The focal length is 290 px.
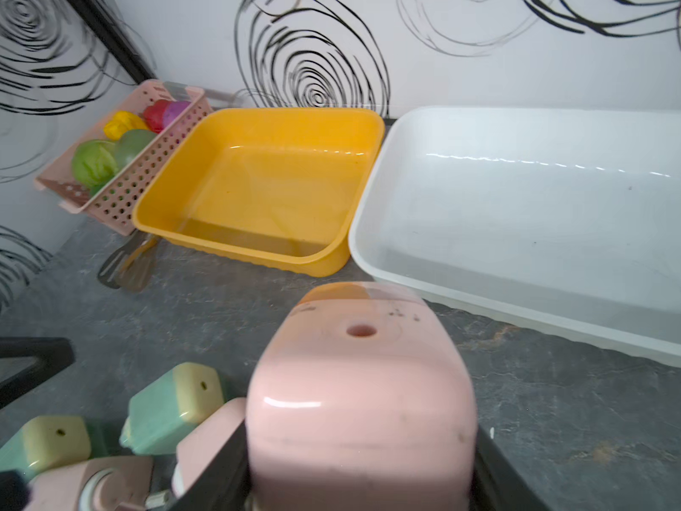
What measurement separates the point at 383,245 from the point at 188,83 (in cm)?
62.5

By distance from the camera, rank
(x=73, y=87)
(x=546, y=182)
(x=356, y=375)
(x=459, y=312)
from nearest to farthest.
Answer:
(x=356, y=375) → (x=459, y=312) → (x=546, y=182) → (x=73, y=87)

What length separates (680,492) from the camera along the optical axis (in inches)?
7.96

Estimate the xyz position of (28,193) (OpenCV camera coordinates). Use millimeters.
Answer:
(-594, -110, 583)

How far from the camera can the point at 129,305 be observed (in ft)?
1.50

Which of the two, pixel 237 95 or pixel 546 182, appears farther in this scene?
pixel 237 95

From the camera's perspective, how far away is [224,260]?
0.45m

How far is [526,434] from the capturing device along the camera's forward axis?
246 millimetres

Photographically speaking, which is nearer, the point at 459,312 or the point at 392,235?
the point at 459,312

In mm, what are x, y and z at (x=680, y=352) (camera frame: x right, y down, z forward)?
(239, 63, 185)

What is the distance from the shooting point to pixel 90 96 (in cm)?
63.6

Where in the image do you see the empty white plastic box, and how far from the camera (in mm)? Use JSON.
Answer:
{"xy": [577, 212], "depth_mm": 319}

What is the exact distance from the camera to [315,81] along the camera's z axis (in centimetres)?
54.6

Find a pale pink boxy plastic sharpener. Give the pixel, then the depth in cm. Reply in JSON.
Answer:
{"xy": [356, 376], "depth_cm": 6.1}

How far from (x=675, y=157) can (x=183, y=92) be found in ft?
2.54

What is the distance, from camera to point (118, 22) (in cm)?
63.0

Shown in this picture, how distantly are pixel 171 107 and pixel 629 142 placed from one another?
2.373 ft

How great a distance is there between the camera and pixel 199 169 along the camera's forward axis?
53.9cm
